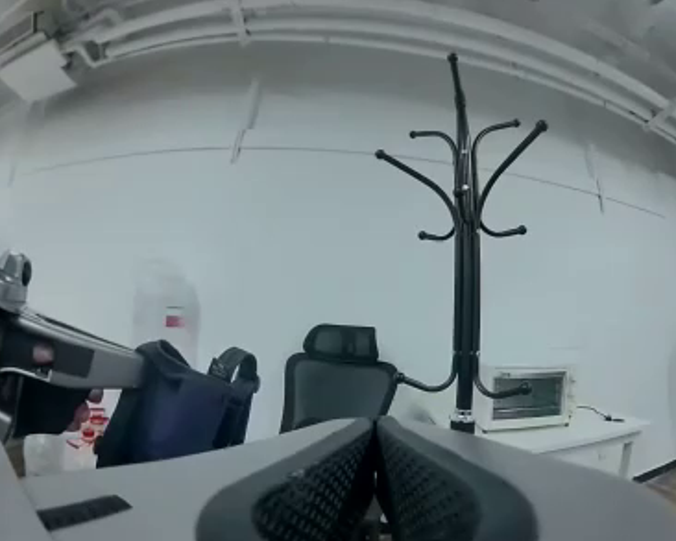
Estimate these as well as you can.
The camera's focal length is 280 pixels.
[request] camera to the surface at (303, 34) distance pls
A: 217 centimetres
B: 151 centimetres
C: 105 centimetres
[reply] B: 151 centimetres
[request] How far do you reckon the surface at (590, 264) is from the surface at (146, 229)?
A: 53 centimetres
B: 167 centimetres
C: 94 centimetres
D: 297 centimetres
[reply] D: 297 centimetres
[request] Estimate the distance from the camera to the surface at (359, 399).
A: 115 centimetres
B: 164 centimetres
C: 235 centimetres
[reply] A: 115 centimetres
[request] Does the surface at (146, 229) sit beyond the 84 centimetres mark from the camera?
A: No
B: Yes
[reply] B: Yes
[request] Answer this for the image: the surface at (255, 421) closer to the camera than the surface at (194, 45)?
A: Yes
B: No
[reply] A: Yes
